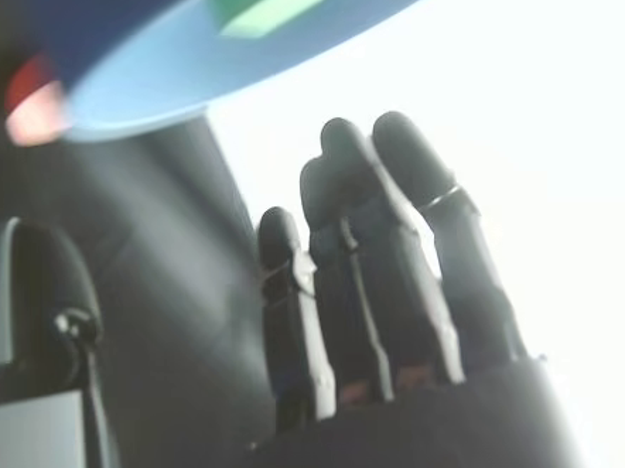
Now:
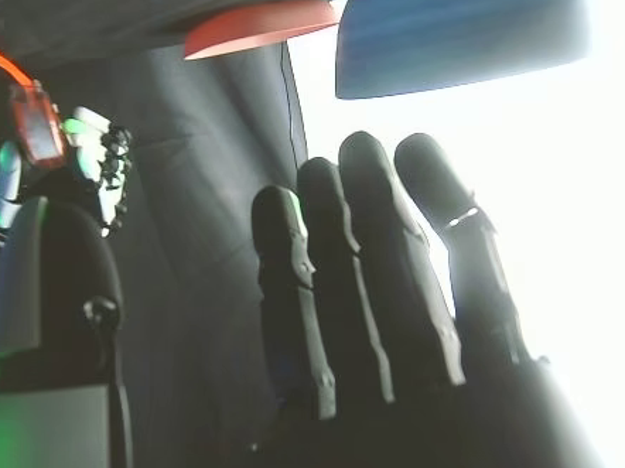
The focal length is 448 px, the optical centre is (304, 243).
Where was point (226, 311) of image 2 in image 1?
[215, 424]
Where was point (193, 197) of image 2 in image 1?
[149, 295]
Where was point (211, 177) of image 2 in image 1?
[166, 267]
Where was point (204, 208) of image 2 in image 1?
[164, 305]
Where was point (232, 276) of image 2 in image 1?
[213, 379]
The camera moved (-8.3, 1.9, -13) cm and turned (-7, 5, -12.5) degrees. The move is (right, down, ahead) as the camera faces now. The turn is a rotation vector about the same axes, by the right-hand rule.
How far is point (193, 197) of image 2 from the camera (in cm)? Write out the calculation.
In image 1: (149, 295)
Lens distortion: small
With the camera's turn undone = (149, 295) rotated by (7, -5, 12.5) degrees = (102, 201)
Parallax in x = 102 - 193 = -91 px
Pixels from centre = 102 - 304 = -202 px
Depth = (focal length * move right - pixels from centre * move ahead) / parallax = (448 * (-8.3) - (-202) * (-13)) / (-91) = (-3718.4 - 2626) / (-91) = -6344.4 / (-91) = 69.7 cm
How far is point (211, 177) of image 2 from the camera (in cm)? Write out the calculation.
In image 1: (166, 267)
Lens distortion: small
With the camera's turn undone = (166, 267) rotated by (7, -5, 12.5) degrees = (125, 177)
Parallax in x = 125 - 211 = -86 px
Pixels from centre = 125 - 304 = -179 px
Depth = (focal length * move right - pixels from centre * move ahead) / parallax = (448 * (-8.3) - (-179) * (-13)) / (-86) = (-3718.4 - 2327) / (-86) = -6045.4 / (-86) = 70.3 cm
